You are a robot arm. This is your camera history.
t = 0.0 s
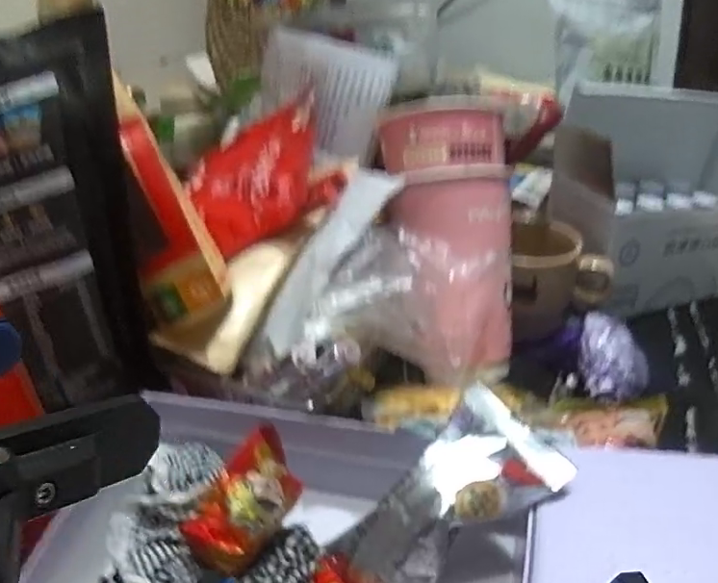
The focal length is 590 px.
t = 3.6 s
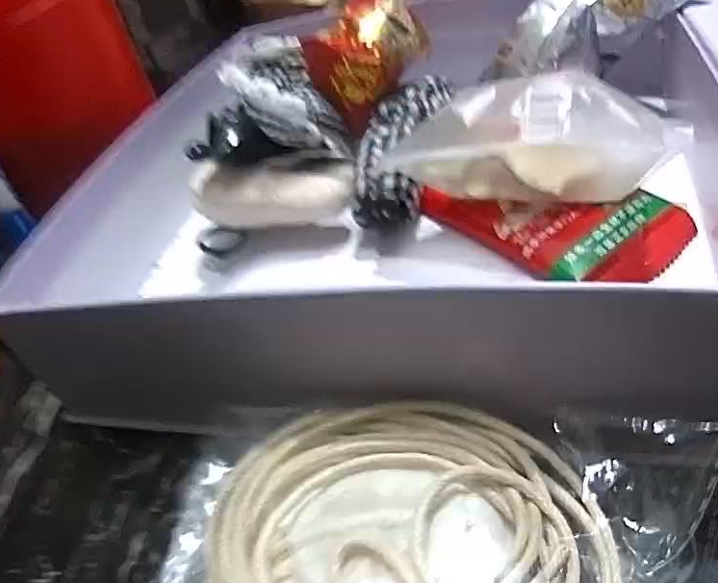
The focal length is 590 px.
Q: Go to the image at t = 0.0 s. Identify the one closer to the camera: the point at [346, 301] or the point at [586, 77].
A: The closer one is the point at [346, 301].
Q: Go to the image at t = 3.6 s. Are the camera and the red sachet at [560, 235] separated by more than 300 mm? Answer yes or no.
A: no
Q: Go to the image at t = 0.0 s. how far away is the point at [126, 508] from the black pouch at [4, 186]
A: About 185 mm, straight-line.
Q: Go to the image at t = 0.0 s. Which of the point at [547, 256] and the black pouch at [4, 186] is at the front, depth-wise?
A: The black pouch at [4, 186].
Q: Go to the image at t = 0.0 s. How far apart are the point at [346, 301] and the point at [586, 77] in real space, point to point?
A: roughly 340 mm
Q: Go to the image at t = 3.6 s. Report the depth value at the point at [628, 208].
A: Its depth is about 179 mm.
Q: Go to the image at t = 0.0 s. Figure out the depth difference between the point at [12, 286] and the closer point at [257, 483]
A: About 52 mm.
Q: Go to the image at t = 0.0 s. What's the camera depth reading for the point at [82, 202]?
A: 299 mm, roughly.
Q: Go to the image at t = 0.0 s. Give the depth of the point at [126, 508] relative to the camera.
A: I'd estimate 242 mm.
